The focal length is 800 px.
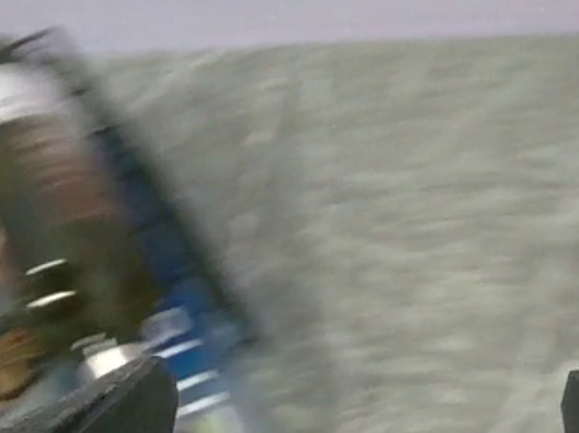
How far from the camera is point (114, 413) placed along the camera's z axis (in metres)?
0.12

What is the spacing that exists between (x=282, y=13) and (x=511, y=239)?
25.9 centimetres

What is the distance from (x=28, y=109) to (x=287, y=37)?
0.27m

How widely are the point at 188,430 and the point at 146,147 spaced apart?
0.928 feet

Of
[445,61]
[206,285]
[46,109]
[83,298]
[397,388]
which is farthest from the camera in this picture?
[445,61]

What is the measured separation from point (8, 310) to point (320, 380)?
19.7 cm

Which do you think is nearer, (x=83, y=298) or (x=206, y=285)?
(x=83, y=298)

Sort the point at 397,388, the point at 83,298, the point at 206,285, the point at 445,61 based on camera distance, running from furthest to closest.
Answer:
the point at 445,61 → the point at 206,285 → the point at 397,388 → the point at 83,298

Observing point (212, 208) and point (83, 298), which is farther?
point (212, 208)

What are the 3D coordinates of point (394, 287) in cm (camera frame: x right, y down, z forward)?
(7.1, 4.8, 53.3)

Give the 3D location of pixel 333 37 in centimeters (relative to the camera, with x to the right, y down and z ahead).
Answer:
(3.7, -14.3, 65.5)

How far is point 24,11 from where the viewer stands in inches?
27.47

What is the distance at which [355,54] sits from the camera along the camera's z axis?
64.4 centimetres

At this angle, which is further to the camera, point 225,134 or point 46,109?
point 225,134

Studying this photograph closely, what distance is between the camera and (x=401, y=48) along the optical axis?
634mm

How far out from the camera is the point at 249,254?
22.74 inches

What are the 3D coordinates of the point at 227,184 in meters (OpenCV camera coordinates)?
(-0.045, -0.023, 0.615)

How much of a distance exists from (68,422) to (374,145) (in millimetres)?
498

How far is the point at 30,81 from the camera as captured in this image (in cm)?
47.5

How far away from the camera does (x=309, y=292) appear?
0.55m

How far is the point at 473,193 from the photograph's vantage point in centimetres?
55.3

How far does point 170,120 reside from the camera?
661mm

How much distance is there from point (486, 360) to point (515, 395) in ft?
0.10
